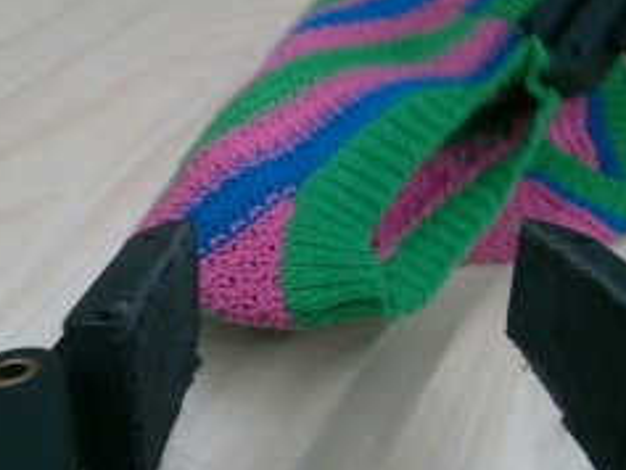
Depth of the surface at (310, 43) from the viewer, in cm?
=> 19.9 centimeters
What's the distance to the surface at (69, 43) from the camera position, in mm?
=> 242 millimeters
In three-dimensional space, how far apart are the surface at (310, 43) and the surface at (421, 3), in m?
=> 0.057 meters
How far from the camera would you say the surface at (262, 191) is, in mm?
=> 156 millimeters
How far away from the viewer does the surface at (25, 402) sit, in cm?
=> 6.2 centimeters
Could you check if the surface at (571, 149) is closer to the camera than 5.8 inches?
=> no
